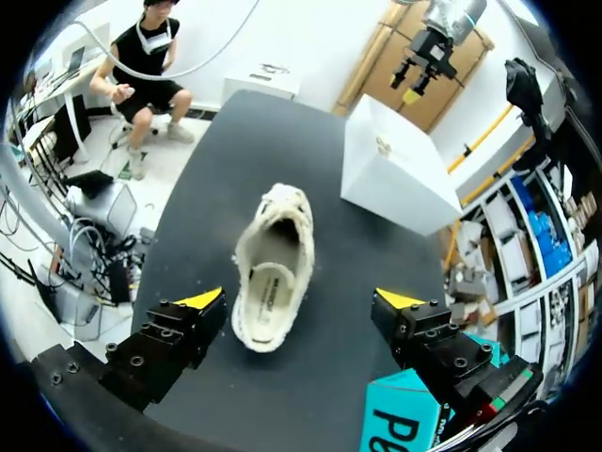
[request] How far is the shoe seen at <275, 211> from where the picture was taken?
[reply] It's about 26.5cm away.
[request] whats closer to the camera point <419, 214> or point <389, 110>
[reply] point <419, 214>
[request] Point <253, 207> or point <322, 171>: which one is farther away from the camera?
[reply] That would be point <322, 171>.
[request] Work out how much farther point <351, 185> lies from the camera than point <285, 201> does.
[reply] My estimate is 12.1cm.
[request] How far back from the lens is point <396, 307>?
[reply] Roughly 7.5cm.
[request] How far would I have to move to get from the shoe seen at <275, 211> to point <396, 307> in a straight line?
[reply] I get 21.1cm.
